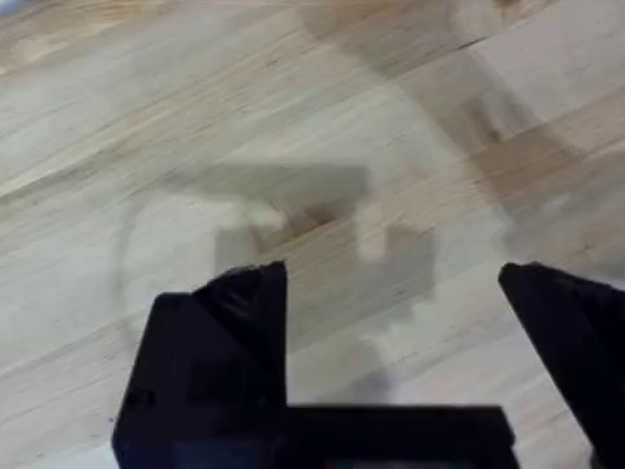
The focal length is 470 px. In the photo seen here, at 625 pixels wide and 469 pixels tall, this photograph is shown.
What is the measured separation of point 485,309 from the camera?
43.5cm

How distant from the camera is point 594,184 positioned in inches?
17.43

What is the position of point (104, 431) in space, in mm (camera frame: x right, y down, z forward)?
(-181, 172, 402)

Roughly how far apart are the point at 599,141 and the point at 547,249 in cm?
10.8

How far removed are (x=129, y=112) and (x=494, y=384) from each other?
402 mm

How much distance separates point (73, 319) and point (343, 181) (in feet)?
0.861

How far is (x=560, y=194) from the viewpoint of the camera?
1.442 ft

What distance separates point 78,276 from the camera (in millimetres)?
397

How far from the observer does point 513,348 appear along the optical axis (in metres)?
0.438

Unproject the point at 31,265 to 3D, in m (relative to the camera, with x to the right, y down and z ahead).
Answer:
(-0.240, 0.026, 0.393)

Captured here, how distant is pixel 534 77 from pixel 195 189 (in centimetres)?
31.6

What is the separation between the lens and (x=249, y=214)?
0.411 meters

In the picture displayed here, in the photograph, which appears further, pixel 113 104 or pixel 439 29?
pixel 439 29

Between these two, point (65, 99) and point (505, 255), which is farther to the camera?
point (505, 255)

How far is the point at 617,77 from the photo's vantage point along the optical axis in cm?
44.3

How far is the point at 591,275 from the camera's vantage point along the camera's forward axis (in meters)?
0.443

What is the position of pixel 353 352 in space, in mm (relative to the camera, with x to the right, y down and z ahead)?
(36, 105, 423)

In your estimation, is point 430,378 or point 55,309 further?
point 430,378

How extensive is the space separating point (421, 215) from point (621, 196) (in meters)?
0.185

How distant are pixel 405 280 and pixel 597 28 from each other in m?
0.283

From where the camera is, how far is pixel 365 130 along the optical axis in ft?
1.379
